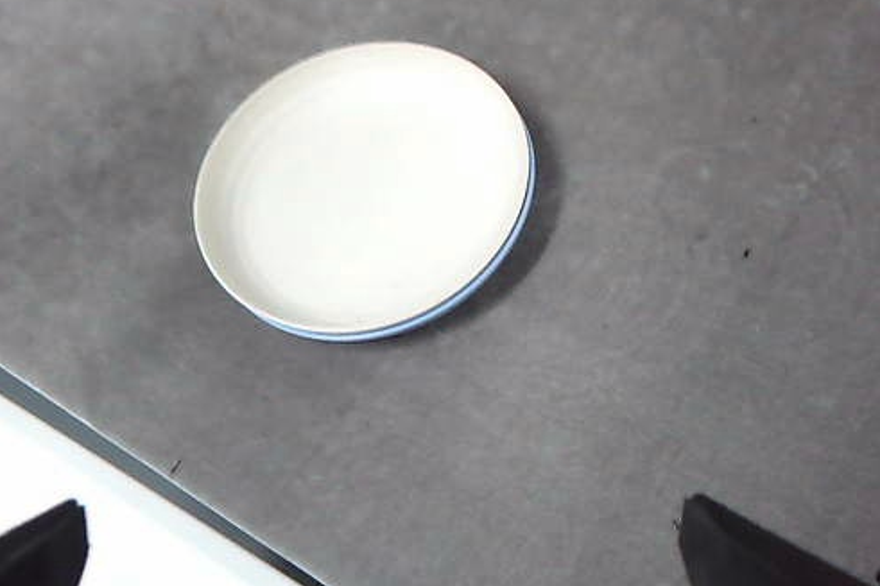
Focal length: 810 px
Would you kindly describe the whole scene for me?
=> A round, cream-coloured plate with a blue outer side rests on a mottled grey surface. The surface ends in a diagonal edge at the lower left, with a bright white area beyond it. Two dark gripper fingers show at the bottom corners of the picture.
Tell me the width of the object located at [366, 190] in the real world.
=> 20.1 cm
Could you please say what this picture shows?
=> It shows an empty, pale round dish with a blue outer side on a grey surface, seen from above between the tips of a dark gripper.
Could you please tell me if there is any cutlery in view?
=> No, there isn't any.
